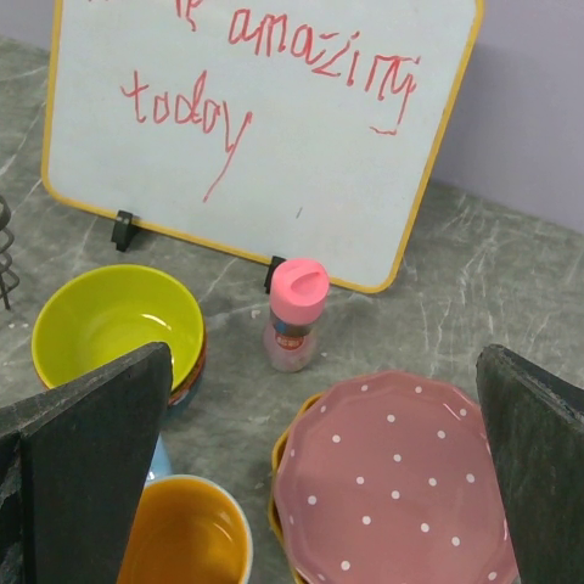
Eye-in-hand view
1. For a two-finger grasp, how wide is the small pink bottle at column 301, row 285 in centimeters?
Around 3.6 cm across.
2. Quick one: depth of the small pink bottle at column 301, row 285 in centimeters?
It's 38.2 cm away.
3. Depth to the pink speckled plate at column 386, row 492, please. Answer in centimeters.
Approximately 41.0 cm.
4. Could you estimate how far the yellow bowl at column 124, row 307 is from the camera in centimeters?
Close to 41.7 cm.
